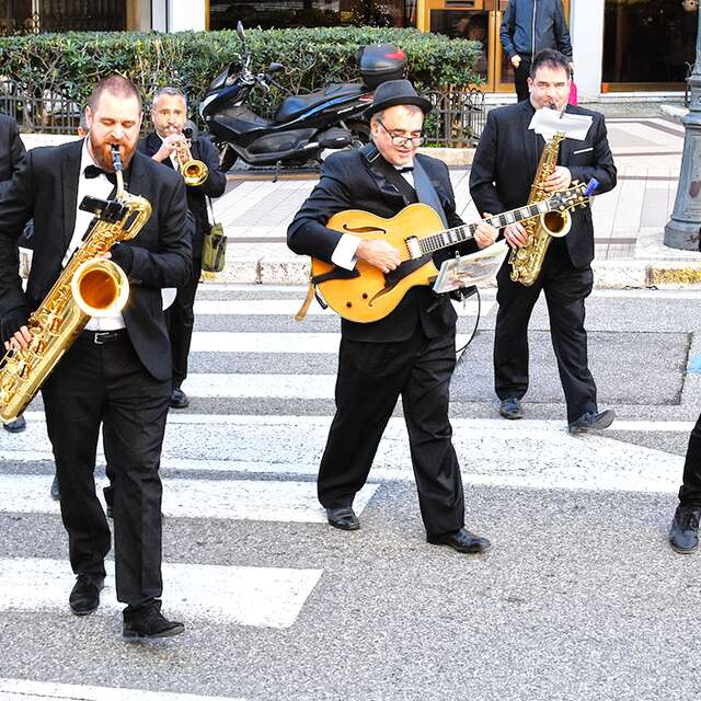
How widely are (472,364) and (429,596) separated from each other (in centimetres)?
379

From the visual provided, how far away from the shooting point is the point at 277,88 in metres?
16.6

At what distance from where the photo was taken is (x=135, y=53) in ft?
55.2

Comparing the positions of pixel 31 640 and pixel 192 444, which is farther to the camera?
pixel 192 444

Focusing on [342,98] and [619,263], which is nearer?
[619,263]

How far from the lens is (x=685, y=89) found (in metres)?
24.4

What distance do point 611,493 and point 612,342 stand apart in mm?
3073

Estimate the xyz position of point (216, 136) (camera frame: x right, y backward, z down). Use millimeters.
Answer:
(-1490, -15609, -2378)

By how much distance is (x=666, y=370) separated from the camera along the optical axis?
8.95 meters

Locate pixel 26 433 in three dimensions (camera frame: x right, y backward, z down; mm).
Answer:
(-1855, -8055, 474)

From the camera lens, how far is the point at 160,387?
521 centimetres

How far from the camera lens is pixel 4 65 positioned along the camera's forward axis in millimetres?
17188

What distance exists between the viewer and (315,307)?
10875 millimetres

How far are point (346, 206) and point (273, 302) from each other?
5243 millimetres

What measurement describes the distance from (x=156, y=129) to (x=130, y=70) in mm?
9444

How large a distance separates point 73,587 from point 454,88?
1206 cm

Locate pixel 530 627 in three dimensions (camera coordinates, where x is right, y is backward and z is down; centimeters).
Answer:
(68, -530, 104)

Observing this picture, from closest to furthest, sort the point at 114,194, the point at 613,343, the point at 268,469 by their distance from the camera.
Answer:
the point at 114,194 → the point at 268,469 → the point at 613,343

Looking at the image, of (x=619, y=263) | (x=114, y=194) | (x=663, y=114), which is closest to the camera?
(x=114, y=194)

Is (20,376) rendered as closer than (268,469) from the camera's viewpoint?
Yes

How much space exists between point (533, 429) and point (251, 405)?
1.74 m

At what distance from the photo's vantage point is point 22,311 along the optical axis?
204 inches

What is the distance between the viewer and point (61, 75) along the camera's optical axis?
17.0m
